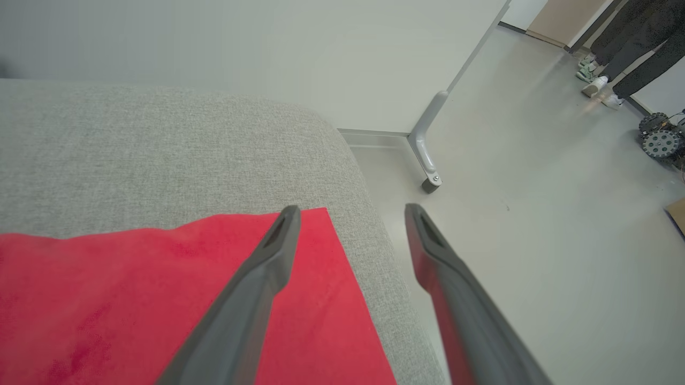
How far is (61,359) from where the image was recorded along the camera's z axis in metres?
0.122

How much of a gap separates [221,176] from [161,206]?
5.0cm

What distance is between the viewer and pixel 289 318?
0.550ft

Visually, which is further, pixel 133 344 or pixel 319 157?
pixel 319 157

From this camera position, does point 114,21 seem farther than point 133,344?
Yes

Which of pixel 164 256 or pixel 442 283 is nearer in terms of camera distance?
pixel 442 283

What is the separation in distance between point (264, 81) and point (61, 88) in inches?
15.81

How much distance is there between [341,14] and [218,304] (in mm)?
598

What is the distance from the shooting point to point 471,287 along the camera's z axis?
0.070 meters

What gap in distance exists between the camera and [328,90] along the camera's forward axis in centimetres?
66.2

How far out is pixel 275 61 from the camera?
56.0 centimetres

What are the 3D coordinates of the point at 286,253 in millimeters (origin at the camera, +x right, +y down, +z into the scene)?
(-18, 20, 85)

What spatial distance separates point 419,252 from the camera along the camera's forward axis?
8.6 centimetres

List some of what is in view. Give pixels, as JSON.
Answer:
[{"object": "castor", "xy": [431, 184]}]

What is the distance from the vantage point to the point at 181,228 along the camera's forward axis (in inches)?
7.16

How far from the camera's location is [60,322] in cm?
12.9

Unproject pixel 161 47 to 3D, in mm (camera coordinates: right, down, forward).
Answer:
(-328, -264, 472)
